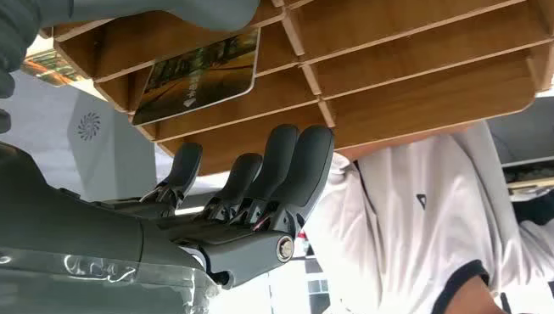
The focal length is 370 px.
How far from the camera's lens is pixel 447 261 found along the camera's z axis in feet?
1.721

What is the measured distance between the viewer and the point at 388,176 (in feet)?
1.736

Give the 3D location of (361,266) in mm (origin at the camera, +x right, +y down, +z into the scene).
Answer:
(113, 147, 501)

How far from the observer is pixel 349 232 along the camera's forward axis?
0.499m

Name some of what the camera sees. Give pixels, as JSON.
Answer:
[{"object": "card", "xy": [195, 75]}, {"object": "wooden rack", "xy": [423, 33]}]

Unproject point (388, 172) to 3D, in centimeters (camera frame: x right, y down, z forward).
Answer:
(15.9, 2.2, 53.1)

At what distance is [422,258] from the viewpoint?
515 millimetres

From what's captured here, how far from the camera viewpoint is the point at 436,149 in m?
0.551

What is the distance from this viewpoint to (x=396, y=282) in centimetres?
51.1

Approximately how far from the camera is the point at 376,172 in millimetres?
533

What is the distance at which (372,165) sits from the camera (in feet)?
1.763
